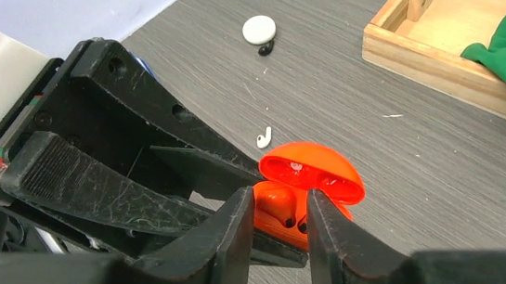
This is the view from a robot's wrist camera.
* **forward reach from fingertips to the orange charging case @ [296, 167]:** 1.4 cm
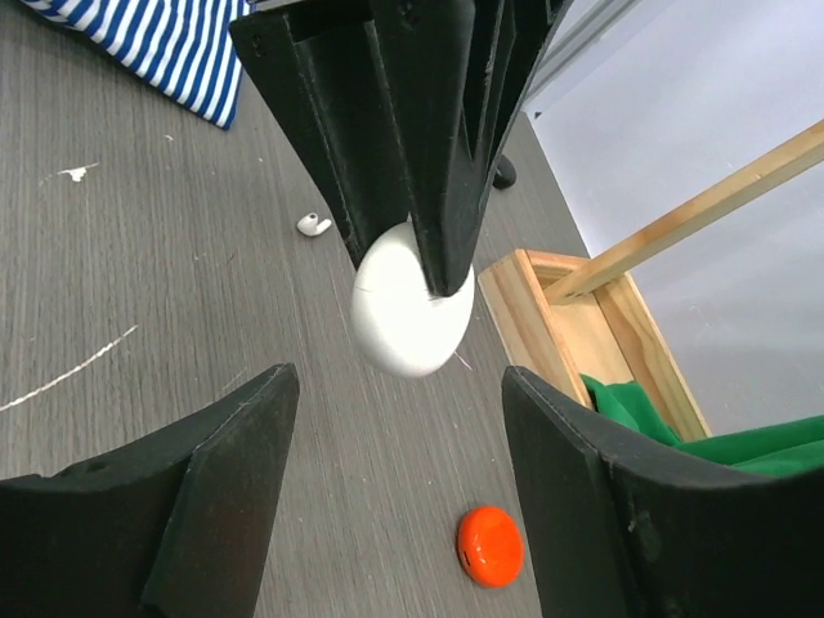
* **forward reach from fingertips to the white earbud @ [310, 225]:** 19.9 cm
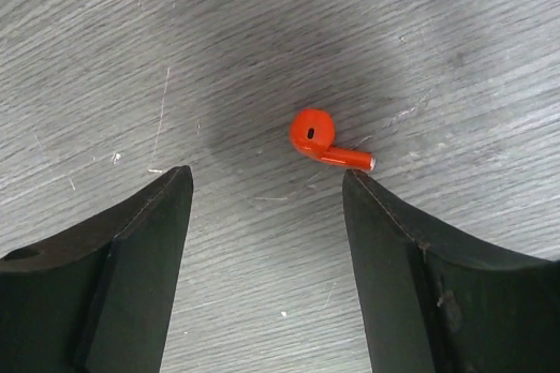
* **forward reach from fingertips to the orange earbud:** 1.2 cm
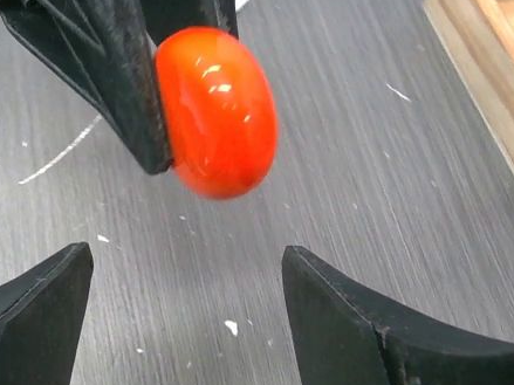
* **forward reach from fingertips to the red disc:** 1.0 cm
